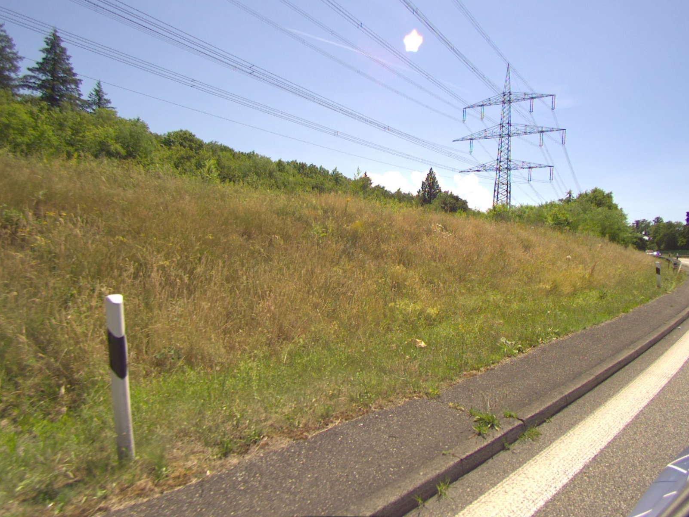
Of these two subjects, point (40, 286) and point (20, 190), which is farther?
point (20, 190)

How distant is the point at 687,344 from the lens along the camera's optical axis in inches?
296

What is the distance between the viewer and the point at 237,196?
380 inches

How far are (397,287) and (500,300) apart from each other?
2.69m

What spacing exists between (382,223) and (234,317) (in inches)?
231

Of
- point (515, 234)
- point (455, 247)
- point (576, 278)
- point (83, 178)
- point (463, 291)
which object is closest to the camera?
point (83, 178)

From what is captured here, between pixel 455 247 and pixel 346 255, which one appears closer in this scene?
pixel 346 255

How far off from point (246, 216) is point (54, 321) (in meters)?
4.47

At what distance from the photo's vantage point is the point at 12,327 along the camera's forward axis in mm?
4520

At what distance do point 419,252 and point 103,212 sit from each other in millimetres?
7081

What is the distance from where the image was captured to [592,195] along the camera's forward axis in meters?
70.5

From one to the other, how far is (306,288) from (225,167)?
5268 cm

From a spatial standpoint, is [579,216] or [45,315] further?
[579,216]

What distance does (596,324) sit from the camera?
8.08 meters

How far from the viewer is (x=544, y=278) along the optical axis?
12461 mm

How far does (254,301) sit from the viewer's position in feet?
21.6

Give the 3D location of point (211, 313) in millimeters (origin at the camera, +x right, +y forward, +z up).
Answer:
(-1796, 5762, -709)

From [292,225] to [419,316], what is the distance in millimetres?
3425

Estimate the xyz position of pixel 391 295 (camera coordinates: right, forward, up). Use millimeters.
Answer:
(888, 8126, -670)

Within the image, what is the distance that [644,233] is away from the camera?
182 ft

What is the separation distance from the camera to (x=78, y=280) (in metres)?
5.26

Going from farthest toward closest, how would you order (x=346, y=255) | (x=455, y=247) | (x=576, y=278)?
(x=576, y=278)
(x=455, y=247)
(x=346, y=255)

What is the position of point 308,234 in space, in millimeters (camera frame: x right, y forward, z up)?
(-754, 8909, 492)
